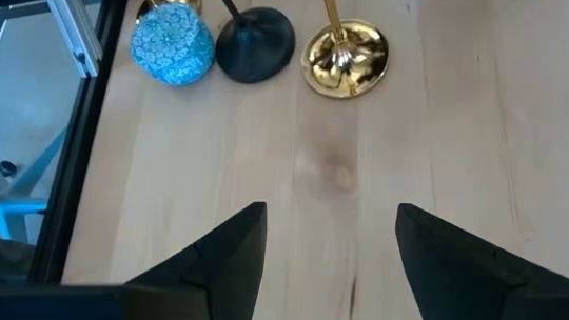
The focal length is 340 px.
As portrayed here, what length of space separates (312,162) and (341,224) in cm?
4.9

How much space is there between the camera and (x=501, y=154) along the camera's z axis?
0.679 feet

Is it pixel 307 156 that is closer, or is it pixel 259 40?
pixel 307 156

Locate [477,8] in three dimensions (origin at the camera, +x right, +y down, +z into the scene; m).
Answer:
(0.141, -0.110, 0.240)

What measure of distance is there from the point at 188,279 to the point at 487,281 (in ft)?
0.179

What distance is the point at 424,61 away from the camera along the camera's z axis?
24.1cm

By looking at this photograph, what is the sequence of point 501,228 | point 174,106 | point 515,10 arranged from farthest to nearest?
point 174,106
point 515,10
point 501,228

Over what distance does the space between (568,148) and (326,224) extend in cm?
15.6

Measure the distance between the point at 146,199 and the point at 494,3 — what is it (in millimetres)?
301

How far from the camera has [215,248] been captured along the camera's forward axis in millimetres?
73

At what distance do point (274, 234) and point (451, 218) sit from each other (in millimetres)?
115

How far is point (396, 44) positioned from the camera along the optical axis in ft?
0.823

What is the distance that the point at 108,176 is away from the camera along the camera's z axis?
0.295 m

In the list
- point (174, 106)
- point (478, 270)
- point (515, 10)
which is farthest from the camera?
point (174, 106)

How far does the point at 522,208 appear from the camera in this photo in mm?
195

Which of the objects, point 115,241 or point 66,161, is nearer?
point 115,241

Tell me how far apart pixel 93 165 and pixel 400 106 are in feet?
0.850

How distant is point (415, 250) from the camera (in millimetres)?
89

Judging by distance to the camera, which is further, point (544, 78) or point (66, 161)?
point (66, 161)

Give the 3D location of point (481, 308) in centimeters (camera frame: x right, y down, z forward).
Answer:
(3.8, 2.9, 6.3)

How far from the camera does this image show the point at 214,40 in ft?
0.998

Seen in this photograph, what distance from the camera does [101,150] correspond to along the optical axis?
1.003 ft

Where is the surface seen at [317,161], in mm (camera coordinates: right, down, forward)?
(24, 1, 242)
